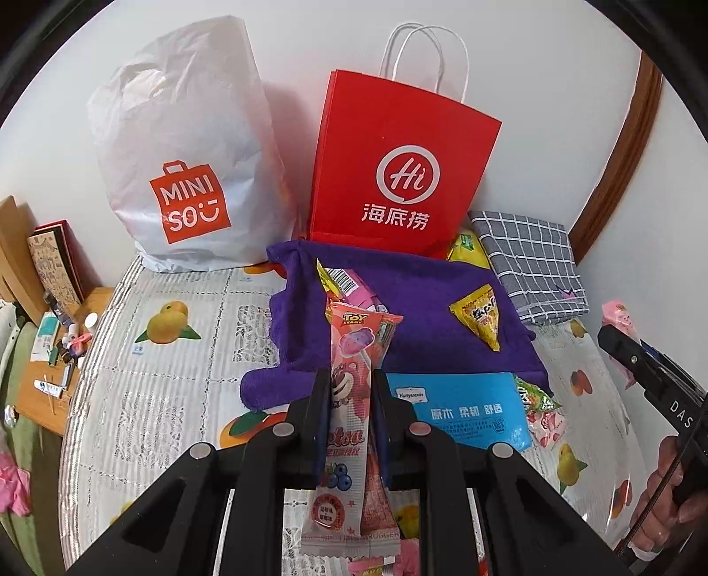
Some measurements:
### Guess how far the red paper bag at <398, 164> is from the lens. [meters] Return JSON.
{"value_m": 0.295}

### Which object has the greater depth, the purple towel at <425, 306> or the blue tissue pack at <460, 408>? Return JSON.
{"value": "purple towel"}

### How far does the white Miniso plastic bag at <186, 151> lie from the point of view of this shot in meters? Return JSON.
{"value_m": 0.206}

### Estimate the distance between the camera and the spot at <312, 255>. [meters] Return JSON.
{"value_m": 0.365}

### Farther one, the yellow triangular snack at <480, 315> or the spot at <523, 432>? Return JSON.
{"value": "yellow triangular snack at <480, 315>"}

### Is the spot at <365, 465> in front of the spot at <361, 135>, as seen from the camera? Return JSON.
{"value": true}

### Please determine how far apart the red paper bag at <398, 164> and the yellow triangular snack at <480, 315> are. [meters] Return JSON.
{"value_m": 0.218}

